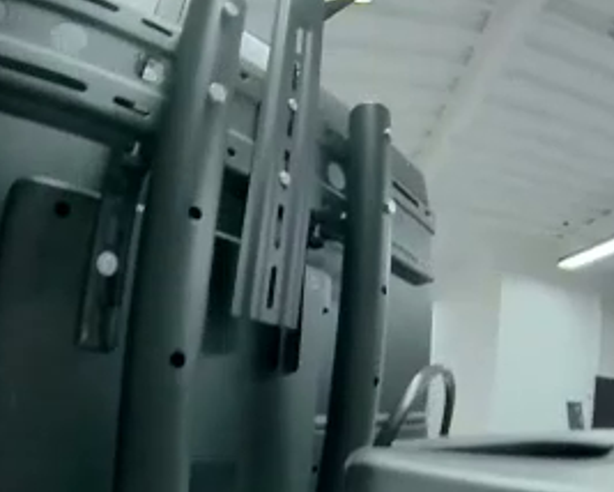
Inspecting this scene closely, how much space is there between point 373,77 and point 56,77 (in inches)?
85.03

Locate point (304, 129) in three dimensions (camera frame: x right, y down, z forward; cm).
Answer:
(0.0, -12.3, 37.9)

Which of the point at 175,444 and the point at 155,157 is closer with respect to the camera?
the point at 175,444

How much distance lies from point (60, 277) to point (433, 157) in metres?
2.609

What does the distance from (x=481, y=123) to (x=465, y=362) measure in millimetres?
2598

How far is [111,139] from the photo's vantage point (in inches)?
9.52

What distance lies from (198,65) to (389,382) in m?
0.522

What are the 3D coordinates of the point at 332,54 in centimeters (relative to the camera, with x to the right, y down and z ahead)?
(16.4, -107.2, 195.5)

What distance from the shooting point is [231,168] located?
30.4 cm

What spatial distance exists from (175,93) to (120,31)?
93 millimetres

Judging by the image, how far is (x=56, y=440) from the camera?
0.181 metres

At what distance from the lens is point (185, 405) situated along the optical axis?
0.578 ft

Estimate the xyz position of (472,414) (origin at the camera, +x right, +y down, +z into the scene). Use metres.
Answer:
(1.876, 1.713, 3.404)

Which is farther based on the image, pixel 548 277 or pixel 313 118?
pixel 548 277

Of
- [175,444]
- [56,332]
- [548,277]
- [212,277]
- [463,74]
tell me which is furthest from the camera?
[548,277]

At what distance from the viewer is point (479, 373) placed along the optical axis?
3.508 meters

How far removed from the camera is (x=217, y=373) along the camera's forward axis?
0.294 meters

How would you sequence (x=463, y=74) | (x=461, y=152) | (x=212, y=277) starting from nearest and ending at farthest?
(x=212, y=277)
(x=463, y=74)
(x=461, y=152)

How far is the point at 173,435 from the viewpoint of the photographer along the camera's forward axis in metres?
0.165

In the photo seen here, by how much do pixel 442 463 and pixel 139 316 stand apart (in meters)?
0.169

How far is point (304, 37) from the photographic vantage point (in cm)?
41.7

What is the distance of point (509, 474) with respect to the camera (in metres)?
0.069
